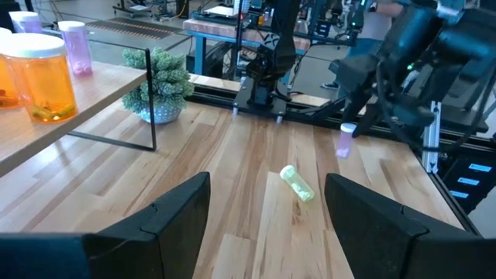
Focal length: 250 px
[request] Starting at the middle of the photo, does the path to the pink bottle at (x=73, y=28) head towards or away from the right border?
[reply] Away from
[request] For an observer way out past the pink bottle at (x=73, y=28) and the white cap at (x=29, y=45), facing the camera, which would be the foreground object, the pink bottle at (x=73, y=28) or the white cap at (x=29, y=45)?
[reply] The pink bottle
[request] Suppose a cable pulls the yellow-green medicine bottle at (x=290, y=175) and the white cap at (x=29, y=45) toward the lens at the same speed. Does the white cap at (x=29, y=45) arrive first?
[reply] Yes
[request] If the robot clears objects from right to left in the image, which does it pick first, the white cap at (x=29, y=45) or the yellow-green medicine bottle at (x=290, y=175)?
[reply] The yellow-green medicine bottle
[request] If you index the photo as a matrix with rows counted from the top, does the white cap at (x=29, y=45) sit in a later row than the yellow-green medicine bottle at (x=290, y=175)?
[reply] No
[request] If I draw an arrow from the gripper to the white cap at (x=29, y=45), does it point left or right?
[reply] Left
